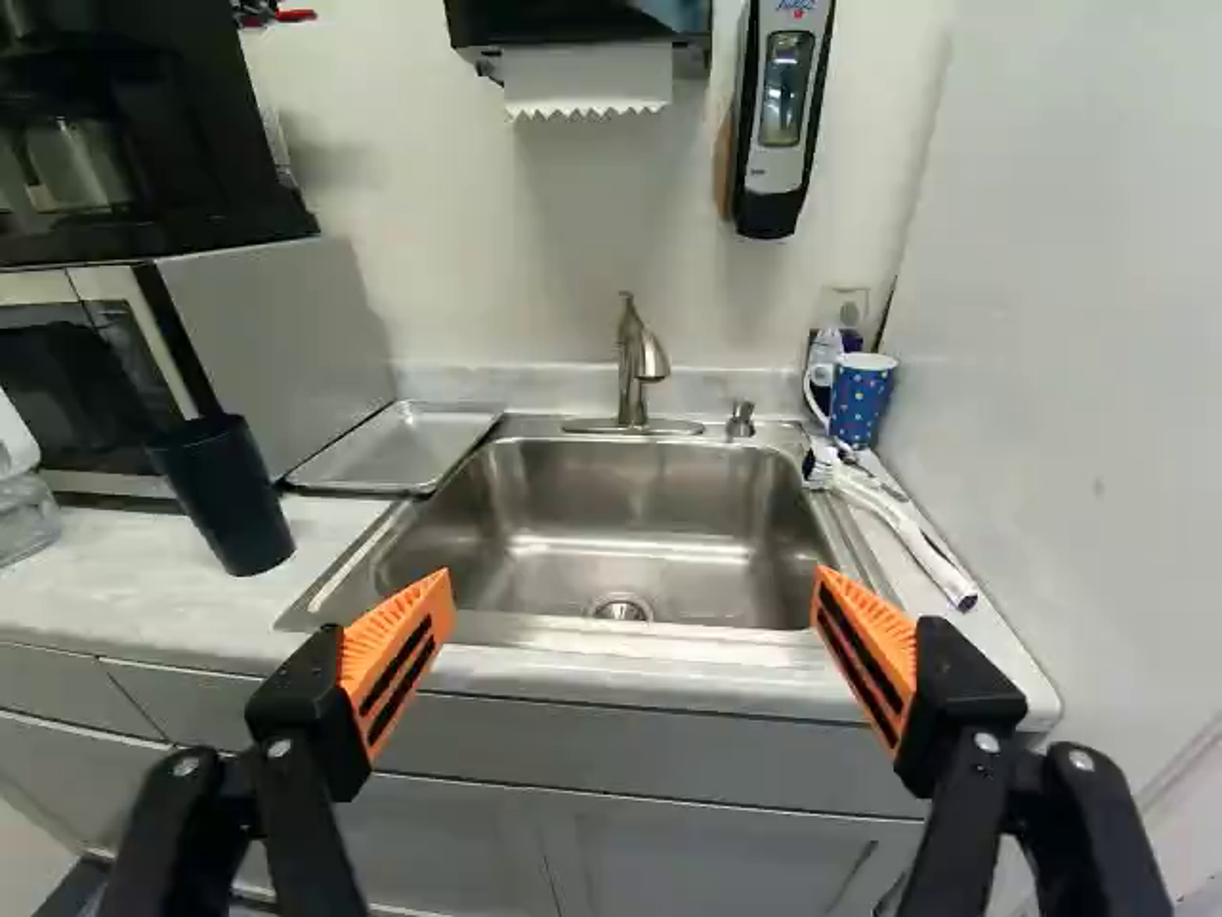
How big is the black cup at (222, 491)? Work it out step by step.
True size ≈ 18.1 cm
Opposite edges: (189, 420), (260, 572)
Size in the image = √((260 − 189)² + (572 − 420)²) = 168 px
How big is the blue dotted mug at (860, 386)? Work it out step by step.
True size ≈ 13.5 cm
Opposite edges: (843, 440), (871, 355)
Size in the image = √((871 − 843)² + (440 − 355)²) = 89 px
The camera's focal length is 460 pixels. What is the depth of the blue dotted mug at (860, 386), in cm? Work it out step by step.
Depth = focal length × true size / size in the image = 460 × 13.5 / 89 = 69.8 cm
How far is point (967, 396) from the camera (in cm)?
51.9
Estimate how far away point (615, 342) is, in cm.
87.7
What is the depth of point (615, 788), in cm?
48.7
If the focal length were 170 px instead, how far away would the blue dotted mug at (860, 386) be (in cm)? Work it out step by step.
Depth = focal length × true size / size in the image = 170 × 13.5 / 89 = 25.8 cm
